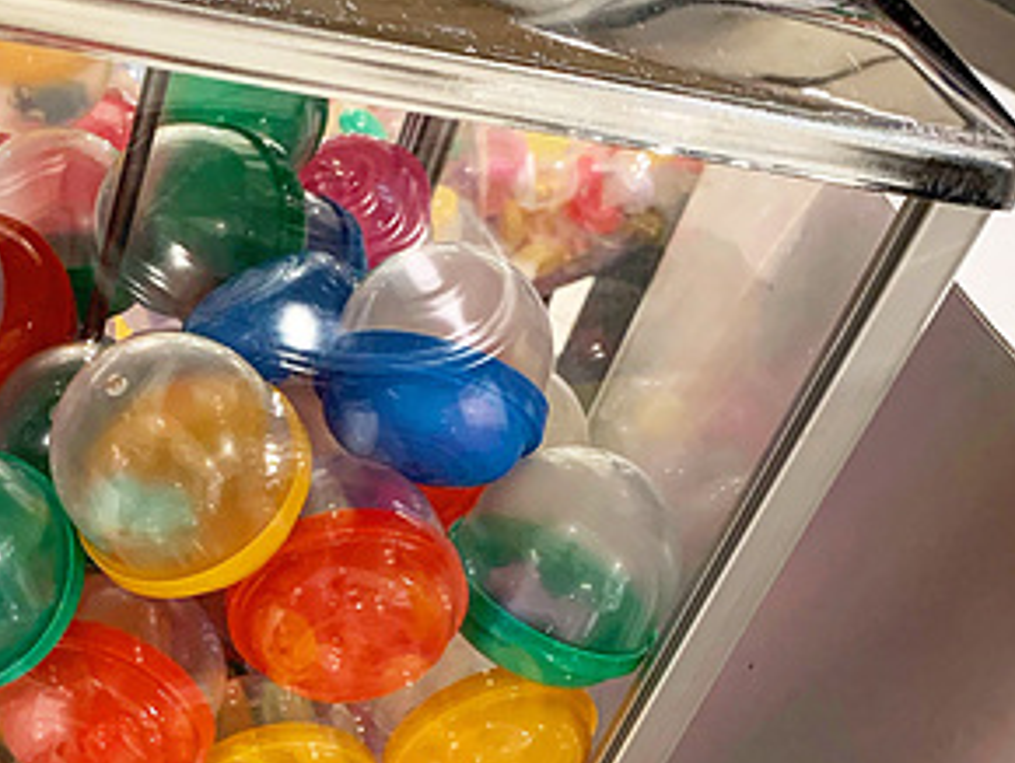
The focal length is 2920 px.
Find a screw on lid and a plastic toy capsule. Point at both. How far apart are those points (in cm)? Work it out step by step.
Screw on lid: at (351, 607), depth ≈ 58.1 cm
Plastic toy capsule: at (176, 463), depth ≈ 56.0 cm
Offset in the image plane ≈ 4.4 cm
Depth offset = 58.1 - 56.0 = 2.1 cm
Distance = √(offset in the image plane² + depth offset²) = √(4.4² + 2.1²) = 4.9 cm
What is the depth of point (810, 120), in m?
0.513
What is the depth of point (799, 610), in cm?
72.3
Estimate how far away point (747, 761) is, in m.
0.738
